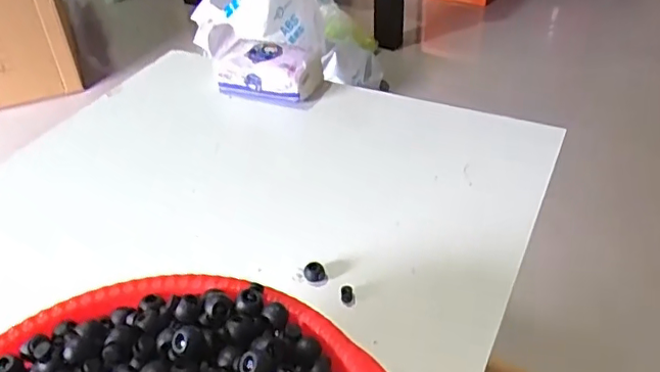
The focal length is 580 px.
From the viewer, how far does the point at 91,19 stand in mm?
2426

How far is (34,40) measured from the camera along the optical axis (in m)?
1.57

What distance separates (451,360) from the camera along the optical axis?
1.283 ft

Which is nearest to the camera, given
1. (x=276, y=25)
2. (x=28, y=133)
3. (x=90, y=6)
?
(x=276, y=25)

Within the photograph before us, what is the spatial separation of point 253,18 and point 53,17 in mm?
589

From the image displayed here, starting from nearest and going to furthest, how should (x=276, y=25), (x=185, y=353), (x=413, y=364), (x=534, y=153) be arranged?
(x=185, y=353) < (x=413, y=364) < (x=534, y=153) < (x=276, y=25)

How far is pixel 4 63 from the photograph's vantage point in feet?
5.26

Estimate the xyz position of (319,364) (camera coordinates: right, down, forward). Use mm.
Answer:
(-5, 89, 293)

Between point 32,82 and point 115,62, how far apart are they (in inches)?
33.76

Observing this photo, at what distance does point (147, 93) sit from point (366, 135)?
0.886 ft

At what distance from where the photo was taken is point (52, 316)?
0.33 metres

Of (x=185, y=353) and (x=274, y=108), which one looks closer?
(x=185, y=353)

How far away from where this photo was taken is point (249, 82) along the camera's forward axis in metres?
0.66

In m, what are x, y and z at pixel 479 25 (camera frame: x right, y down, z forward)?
(0.540, -0.581, 2.106)

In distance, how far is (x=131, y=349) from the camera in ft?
0.98

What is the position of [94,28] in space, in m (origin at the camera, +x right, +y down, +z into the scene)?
(-0.991, -0.664, 2.454)

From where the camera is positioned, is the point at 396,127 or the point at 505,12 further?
the point at 505,12

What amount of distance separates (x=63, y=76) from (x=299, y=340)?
5.116ft

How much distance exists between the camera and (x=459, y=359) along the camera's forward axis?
391 millimetres

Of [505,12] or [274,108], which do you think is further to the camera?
[505,12]

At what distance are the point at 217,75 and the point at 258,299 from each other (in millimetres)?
413

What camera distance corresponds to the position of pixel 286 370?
284 mm

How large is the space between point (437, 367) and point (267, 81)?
0.38 metres
